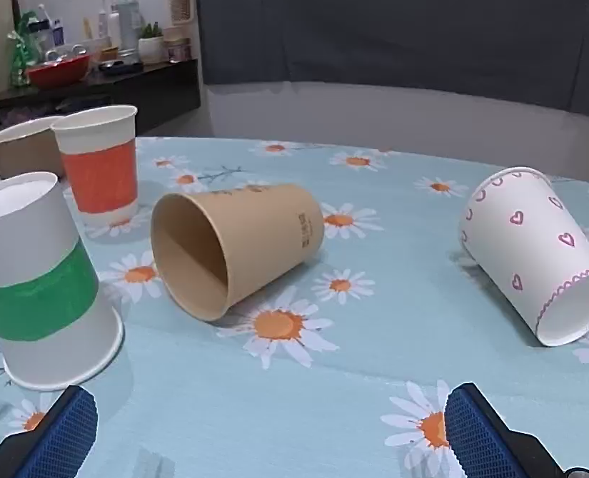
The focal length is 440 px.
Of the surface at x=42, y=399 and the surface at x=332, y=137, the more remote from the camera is the surface at x=332, y=137.
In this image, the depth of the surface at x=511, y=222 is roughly 22.6 cm.
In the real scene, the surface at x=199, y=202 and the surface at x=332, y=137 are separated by 89.5 cm, point to point.
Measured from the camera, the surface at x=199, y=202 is 21.0 cm away.
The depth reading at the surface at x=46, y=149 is 42.0 cm.
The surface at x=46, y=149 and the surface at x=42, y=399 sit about 33.4 cm from each other.
